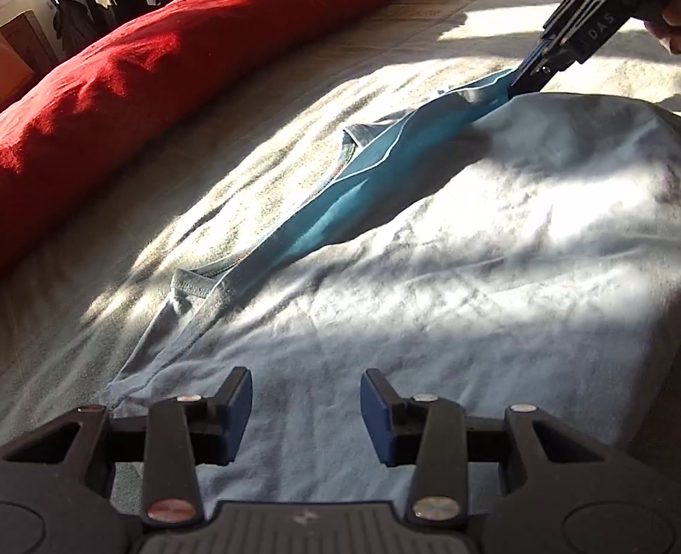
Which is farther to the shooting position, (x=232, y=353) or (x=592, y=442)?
(x=232, y=353)

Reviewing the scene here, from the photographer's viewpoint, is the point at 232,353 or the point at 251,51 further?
the point at 251,51

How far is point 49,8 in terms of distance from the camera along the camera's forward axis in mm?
1343

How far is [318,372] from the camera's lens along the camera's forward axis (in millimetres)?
216

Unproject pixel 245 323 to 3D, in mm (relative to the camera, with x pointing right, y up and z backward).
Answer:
(-57, -28, -266)

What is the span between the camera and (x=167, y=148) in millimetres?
508

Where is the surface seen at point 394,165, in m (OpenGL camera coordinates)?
(0.038, 0.077, -0.304)

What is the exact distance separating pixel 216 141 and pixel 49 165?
206 millimetres

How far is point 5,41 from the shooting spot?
3.538 ft

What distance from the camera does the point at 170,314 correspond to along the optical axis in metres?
0.291

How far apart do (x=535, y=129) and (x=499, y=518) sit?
11.68 inches

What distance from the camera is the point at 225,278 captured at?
0.941ft

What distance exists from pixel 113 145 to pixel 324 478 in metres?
0.470

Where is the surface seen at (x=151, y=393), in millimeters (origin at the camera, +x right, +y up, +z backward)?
(-108, -68, -238)

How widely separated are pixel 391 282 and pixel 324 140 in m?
0.197

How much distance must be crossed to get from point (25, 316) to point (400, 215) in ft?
1.205

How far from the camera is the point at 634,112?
252 millimetres

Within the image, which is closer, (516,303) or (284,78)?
(516,303)

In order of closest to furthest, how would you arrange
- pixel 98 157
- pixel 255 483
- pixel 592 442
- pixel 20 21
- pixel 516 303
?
pixel 592 442 < pixel 255 483 < pixel 516 303 < pixel 98 157 < pixel 20 21

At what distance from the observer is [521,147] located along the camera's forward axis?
29.2 centimetres

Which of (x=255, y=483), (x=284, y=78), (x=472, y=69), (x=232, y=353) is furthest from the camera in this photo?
(x=284, y=78)

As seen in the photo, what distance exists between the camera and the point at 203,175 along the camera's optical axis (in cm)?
42.8

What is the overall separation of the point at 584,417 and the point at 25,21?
72.68 inches
